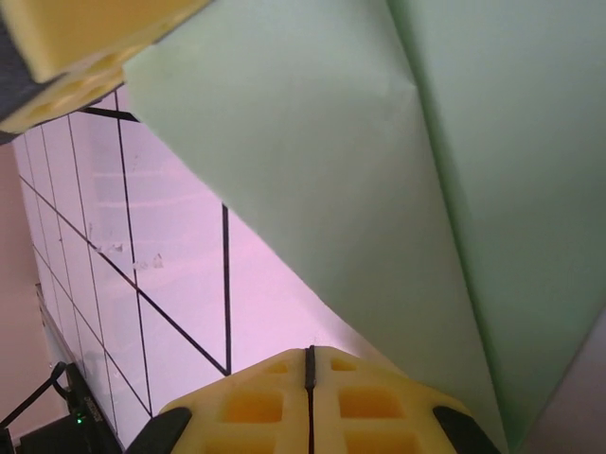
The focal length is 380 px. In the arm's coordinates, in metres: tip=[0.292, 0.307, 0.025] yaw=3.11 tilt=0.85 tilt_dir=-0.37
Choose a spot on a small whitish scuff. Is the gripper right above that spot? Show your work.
Small whitish scuff: at (156, 262)
Going straight down, the gripper lands at: (346, 349)
Error right in the picture ≈ -0.126 m
Error up in the picture ≈ -0.001 m
Picture right, in the arm's axes = (cos(yaw), sin(yaw)) = (cos(3.11), sin(3.11)) = (-1.000, 0.032)
Picture up, in the arm's axes = (-sin(yaw), cos(yaw)) = (-0.032, -1.000)
Move = error right × picture right + error up × picture up = -0.126 × (-1.000, 0.032) + (-0.001) × (-0.032, -1.000) = (0.126, -0.003) m
Target = tip + move = (0.292, 0.307) + (0.126, -0.003) = (0.418, 0.304) m
Distance to move = √(0.126² + (-0.003)²) = 0.126 m
Lined up (within 0.02 m)? 0.126 ≥ 0.02, so no
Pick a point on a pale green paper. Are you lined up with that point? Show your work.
Pale green paper: at (285, 101)
Going straight down, the gripper lands at: (346, 349)
Error right in the picture ≈ -0.005 m
Error up in the picture ≈ 0.064 m
Picture right, in the arm's axes = (cos(yaw), sin(yaw)) = (cos(3.11), sin(3.11)) = (-1.000, 0.032)
Picture up, in the arm's axes = (-sin(yaw), cos(yaw)) = (-0.032, -1.000)
Move = error right × picture right + error up × picture up = -0.005 × (-1.000, 0.032) + 0.064 × (-0.032, -1.000) = (0.003, -0.064) m
Target = tip + move = (0.292, 0.307) + (0.003, -0.064) = (0.295, 0.243) m
Distance to move = √(0.003² + (-0.064)²) = 0.064 m
Lined up (within 0.02 m)? 0.064 ≥ 0.02, so no
